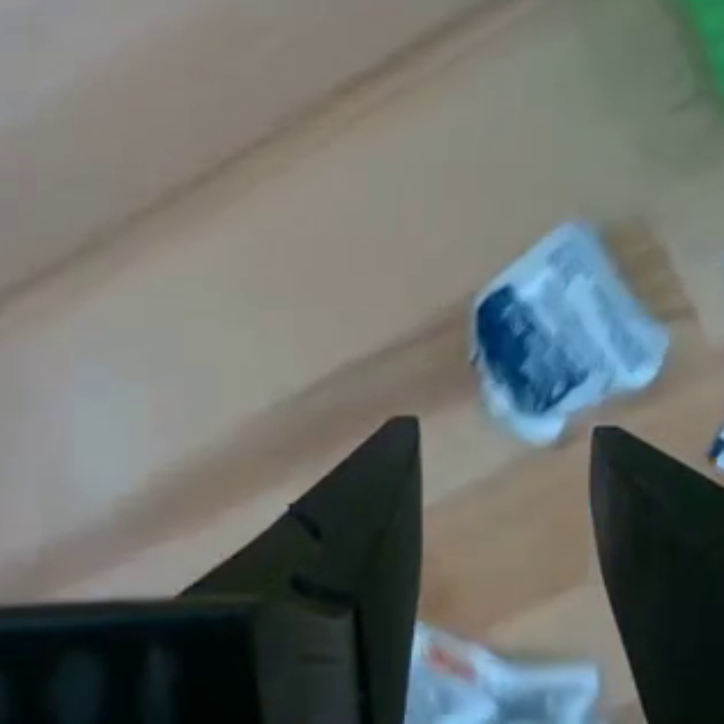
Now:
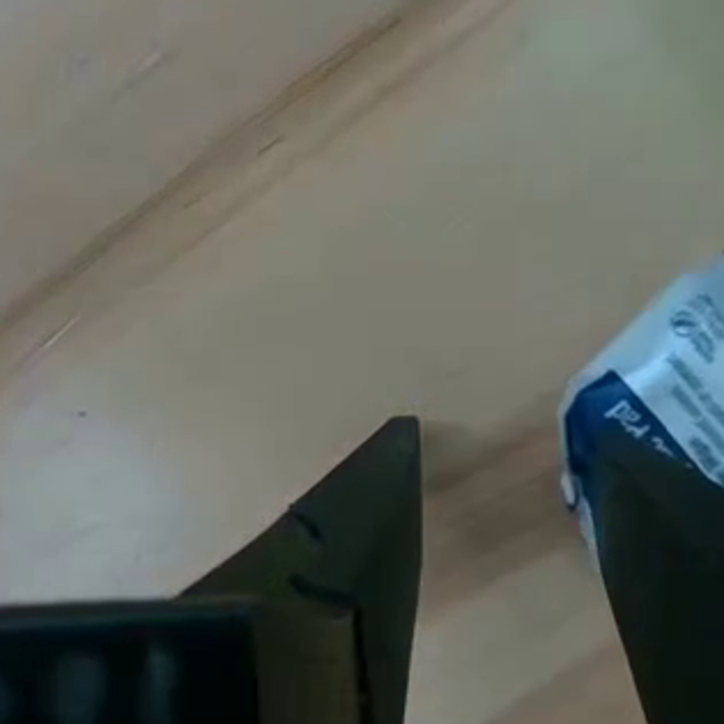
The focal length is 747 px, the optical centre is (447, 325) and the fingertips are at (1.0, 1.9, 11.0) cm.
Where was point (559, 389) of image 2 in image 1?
[472, 294]
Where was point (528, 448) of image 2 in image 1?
[451, 330]
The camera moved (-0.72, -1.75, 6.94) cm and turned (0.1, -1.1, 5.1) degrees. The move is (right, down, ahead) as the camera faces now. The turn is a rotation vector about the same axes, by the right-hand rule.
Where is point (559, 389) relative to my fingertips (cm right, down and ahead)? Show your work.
Match in image 1: (472, 294)
Lens distortion: small
Without the rotation = (472, 294) rotated by (-0.1, 1.1, -5.1) degrees = (484, 293)
Disparity in y = 293 - 389 = -96 px
Pixels from centre = 293 - 325 = -32 px
Depth = (focal length · move down - pixels from centre · move ahead) / disparity = (747 · (-1.75) - (-32) · 6.94) / (-96) = (-1307.25 - (-222.08)) / (-96) = -1085.17 / (-96) = 11.3 cm
Right of the camera = (x - centre x) · depth / focal length = (559 - 447) · 11.3 / 747 = 1.7 cm
Down from the camera = (y - centre y) · depth / focal length = (389 - 325) · 11.3 / 747 = 1.0 cm
Offset = (right, down, depth) - fingertips = (1.7, 1.0, 11.3) - (1.0, 1.9, 11.0) = (0.7, -0.9, 0.3) cm
Is that point where the fingertips would close? maybe
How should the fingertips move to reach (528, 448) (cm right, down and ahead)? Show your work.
Match in image 1: (451, 330)
Lens distortion: small
Without the rotation = (451, 330) rotated by (-0.1, 1.1, -5.1) degrees = (466, 330)
Disparity in y = 330 - 448 = -118 px
Pixels from centre = 330 - 325 = 5 px
Depth = (focal length · move down - pixels from centre · move ahead) / disparity = (747 · (-1.75) - 5 · 6.94) / (-118) = (-1307.25 - 34.7) / (-118) = -1341.95 / (-118) = 11.4 cm
Right of the camera = (x - centre x) · depth / focal length = (528 - 447) · 11.4 / 747 = 1.2 cm
Down from the camera = (y - centre y) · depth / focal length = (448 - 325) · 11.4 / 747 = 1.9 cm
Offset = (right, down, depth) - fingertips = (1.2, 1.9, 11.4) - (1.0, 1.9, 11.0) = (0.2, 0.0, 0.4) cm
Is that point where the fingertips would close? yes
